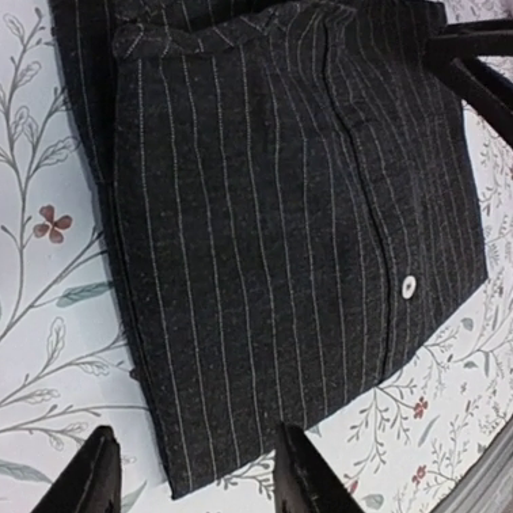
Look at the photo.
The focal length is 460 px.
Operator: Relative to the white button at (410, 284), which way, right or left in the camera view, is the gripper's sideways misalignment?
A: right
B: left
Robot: B
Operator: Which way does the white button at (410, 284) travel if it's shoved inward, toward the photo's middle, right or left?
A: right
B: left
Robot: B
